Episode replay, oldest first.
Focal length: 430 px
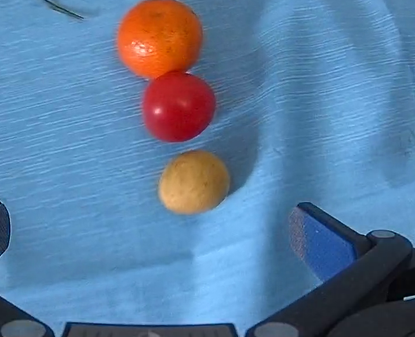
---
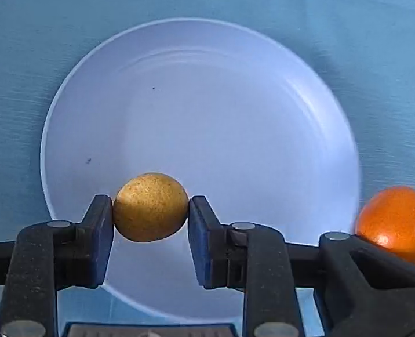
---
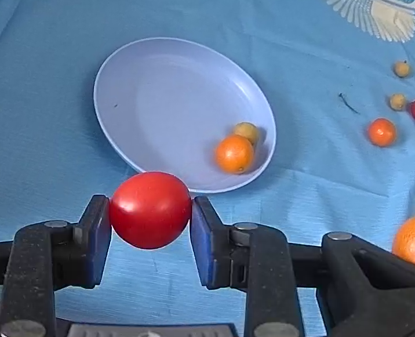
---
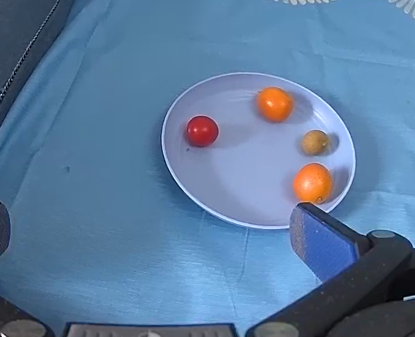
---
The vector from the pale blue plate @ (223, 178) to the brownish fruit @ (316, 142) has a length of 10 centimeters.
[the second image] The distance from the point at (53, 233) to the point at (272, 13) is 28 centimeters.
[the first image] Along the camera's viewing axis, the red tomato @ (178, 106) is 17 centimeters out.
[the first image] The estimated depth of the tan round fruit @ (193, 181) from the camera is 17 centimeters.
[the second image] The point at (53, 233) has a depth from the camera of 10 centimeters.
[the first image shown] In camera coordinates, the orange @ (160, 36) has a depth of 17 centimeters.
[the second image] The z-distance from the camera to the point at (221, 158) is 27 centimeters.
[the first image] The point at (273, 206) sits 18 centimeters from the camera.
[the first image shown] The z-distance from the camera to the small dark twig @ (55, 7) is 19 centimeters.
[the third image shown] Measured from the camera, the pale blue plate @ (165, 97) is 45 centimeters away.
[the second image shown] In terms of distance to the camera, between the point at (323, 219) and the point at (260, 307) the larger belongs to the point at (323, 219).
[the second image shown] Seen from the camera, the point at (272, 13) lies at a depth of 33 centimeters.
